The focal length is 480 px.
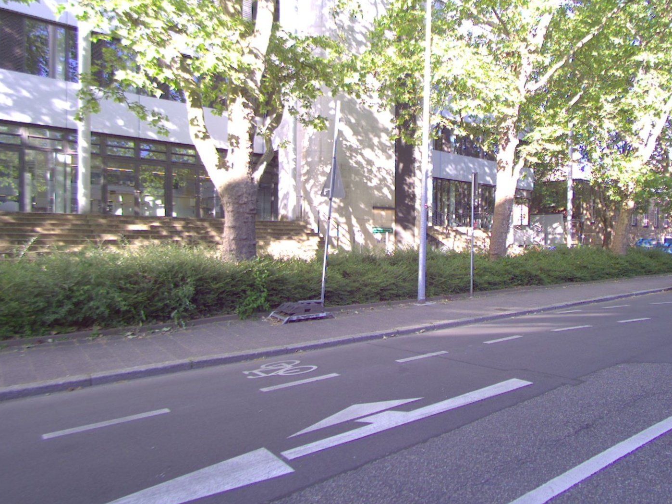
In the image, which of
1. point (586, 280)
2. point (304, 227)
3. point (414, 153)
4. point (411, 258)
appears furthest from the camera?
point (414, 153)

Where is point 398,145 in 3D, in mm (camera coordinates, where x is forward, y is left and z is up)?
(21836, -2909, 4752)

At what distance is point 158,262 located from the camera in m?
8.39

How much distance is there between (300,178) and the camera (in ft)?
66.9

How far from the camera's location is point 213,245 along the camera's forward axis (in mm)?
10375

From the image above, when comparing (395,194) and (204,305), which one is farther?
(395,194)

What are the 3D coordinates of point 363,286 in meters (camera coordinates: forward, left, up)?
(10.73, -0.64, -0.73)

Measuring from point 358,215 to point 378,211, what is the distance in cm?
115

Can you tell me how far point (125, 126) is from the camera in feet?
64.5

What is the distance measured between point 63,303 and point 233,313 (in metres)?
2.59

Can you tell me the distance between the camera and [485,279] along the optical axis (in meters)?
13.1

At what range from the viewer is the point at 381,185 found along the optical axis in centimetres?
2125

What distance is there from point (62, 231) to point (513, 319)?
1237 cm

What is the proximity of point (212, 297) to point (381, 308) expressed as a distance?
11.9 feet

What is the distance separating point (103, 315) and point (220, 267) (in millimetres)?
2023

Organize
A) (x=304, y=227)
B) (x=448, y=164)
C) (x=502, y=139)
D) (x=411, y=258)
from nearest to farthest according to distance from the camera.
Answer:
(x=411, y=258) → (x=502, y=139) → (x=304, y=227) → (x=448, y=164)

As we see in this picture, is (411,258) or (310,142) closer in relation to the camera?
(411,258)

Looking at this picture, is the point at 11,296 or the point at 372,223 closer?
the point at 11,296

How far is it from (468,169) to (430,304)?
23.3 meters

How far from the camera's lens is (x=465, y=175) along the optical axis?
32.0m

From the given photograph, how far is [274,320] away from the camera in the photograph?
869cm

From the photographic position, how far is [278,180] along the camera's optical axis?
856 inches

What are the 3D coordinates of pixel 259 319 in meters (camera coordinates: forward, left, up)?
(8.68, 1.36, -1.16)
